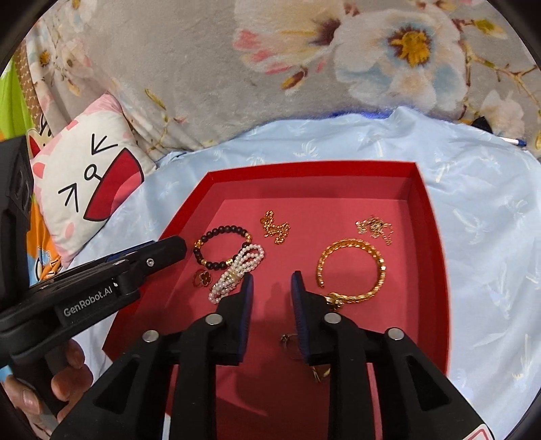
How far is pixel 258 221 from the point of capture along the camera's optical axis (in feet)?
0.78

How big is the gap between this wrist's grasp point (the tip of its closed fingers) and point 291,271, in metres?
0.06

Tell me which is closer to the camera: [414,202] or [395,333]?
[395,333]

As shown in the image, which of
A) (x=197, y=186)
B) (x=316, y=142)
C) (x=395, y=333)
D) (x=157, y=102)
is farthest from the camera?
(x=157, y=102)

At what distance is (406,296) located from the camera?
133 millimetres

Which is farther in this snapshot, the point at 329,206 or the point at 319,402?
the point at 329,206

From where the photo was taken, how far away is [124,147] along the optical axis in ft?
1.25

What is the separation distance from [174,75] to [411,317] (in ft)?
1.59

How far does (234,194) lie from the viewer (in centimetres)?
27.1

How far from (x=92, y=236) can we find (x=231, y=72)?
47.3 cm

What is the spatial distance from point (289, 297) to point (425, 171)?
0.672 feet

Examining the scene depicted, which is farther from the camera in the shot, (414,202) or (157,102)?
(157,102)

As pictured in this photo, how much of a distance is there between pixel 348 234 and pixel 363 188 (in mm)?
54

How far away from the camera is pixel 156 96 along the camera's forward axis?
331 mm

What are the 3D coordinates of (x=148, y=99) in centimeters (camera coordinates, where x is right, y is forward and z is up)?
(-27.1, 34.1, 28.3)

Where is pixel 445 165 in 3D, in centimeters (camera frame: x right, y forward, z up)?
(20.7, 17.7, 7.4)

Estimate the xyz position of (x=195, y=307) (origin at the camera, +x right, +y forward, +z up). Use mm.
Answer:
(-74, 184, -78)

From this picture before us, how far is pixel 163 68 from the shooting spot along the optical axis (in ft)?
0.89

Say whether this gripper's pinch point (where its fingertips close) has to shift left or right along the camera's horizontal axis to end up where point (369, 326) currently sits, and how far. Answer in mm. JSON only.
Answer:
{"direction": "right", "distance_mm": 71}

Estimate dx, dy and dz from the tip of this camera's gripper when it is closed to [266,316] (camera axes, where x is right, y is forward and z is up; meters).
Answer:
(-0.005, 0.032, -0.036)

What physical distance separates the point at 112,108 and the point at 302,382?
675mm

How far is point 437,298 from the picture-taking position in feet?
0.31

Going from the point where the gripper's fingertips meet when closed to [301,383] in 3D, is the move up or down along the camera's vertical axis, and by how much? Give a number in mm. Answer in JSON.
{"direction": "down", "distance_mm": 74}

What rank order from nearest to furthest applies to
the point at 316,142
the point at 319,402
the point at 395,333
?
the point at 395,333
the point at 319,402
the point at 316,142

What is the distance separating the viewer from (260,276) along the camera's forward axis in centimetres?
18.9

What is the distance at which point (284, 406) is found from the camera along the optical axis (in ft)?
0.36

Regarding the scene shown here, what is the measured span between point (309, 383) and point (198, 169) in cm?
34.7
